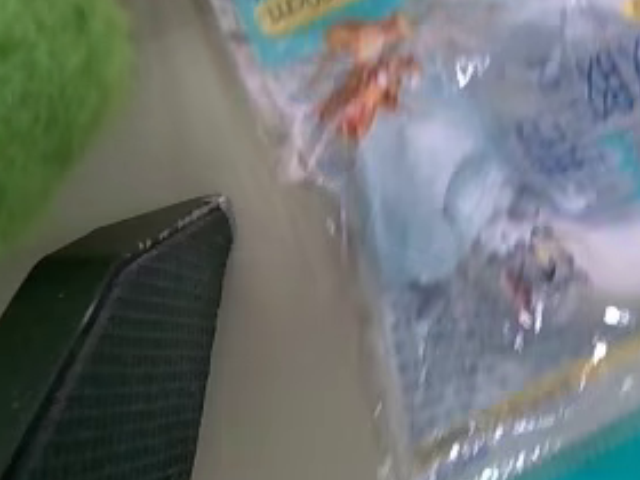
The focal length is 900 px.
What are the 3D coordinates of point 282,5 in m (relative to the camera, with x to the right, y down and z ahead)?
(-0.005, -0.030, 0.113)

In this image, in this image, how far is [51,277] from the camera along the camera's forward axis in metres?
0.08

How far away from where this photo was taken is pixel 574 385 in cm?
11.0

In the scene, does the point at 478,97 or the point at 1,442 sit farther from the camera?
the point at 478,97

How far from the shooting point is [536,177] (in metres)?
0.11

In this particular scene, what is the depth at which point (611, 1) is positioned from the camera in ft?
0.40

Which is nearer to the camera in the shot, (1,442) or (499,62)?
(1,442)

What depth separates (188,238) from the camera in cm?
8.9

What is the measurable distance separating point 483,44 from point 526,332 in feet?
0.12

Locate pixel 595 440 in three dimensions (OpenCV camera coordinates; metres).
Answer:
(0.033, 0.024, 0.106)

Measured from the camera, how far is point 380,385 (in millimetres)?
104

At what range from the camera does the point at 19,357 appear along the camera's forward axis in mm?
69

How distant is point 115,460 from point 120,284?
13 millimetres

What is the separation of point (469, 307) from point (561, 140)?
26 millimetres

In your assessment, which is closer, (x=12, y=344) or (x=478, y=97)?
(x=12, y=344)

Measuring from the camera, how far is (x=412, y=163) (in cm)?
10.7

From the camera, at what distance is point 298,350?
4.23 inches

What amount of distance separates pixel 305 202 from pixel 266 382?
21mm

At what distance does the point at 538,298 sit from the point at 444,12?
1.51 inches

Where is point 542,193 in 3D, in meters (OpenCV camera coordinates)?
(0.029, -0.006, 0.113)
